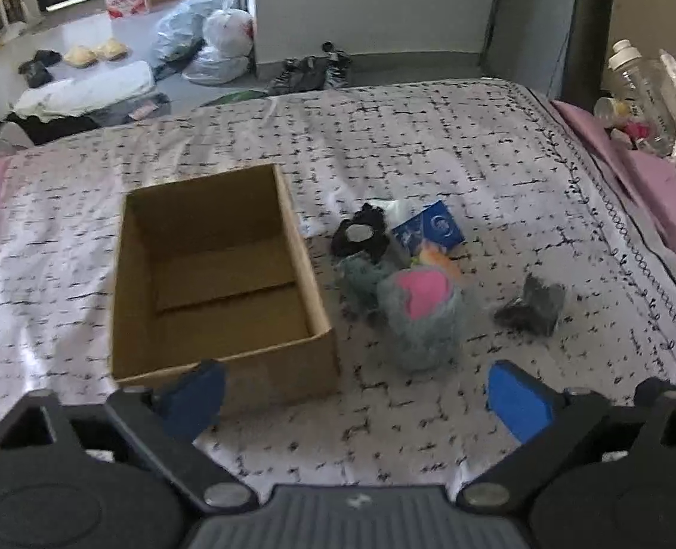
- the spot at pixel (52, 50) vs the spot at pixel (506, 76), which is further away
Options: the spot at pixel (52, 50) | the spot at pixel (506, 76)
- the spot at pixel (52, 50)
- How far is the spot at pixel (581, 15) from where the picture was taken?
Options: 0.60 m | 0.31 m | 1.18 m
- 0.60 m
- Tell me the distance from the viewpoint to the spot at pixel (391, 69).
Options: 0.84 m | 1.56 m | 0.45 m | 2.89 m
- 1.56 m
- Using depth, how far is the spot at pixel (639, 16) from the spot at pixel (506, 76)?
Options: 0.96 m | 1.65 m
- 0.96 m
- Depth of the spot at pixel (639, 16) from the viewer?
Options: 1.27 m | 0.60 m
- 0.60 m
